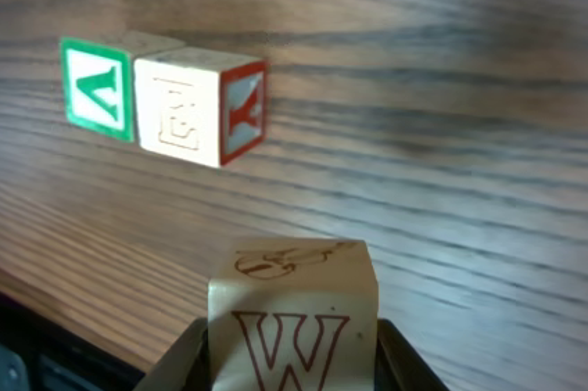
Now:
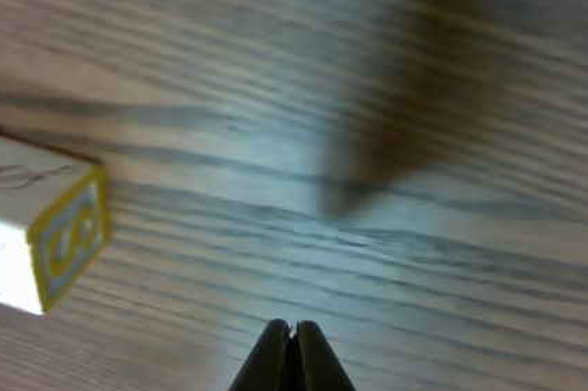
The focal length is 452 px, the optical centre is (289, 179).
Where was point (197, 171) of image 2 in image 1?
[432, 87]
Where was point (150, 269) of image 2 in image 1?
[365, 197]
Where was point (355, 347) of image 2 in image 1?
[570, 276]
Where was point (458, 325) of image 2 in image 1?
out of view
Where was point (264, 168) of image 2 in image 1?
[497, 77]
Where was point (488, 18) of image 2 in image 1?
out of view
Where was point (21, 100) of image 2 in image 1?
[285, 39]
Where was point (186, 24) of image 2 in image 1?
out of view
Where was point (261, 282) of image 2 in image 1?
[476, 202]
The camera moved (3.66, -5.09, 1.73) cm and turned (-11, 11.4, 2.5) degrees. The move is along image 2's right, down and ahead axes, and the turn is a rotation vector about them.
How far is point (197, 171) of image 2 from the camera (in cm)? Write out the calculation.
Match in image 1: (432, 87)
Lens distortion: small
Corrected for the turn = (432, 87) rotated by (11, -11.4, -2.5) degrees = (337, -7)
Parallax in y = -7 - 171 = -178 px
Pixels from centre = -7 - 179 = -186 px
Depth = (focal length * move down - pixels from centre * move ahead) / parallax = (452 * (-5.09) - (-186) * 1.73) / (-178) = (-2300.68 - (-321.78)) / (-178) = -1978.9 / (-178) = 11.1 cm
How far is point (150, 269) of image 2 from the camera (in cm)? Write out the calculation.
Match in image 1: (365, 197)
Lens distortion: small
Corrected for the turn = (365, 197) rotated by (11, -11.4, -2.5) degrees = (273, 108)
Parallax in y = 108 - 269 = -161 px
Pixels from centre = 108 - 179 = -71 px
Depth = (focal length * move down - pixels from centre * move ahead) / parallax = (452 * (-5.09) - (-71) * 1.73) / (-161) = (-2300.68 - (-122.83)) / (-161) = -2177.85 / (-161) = 13.5 cm
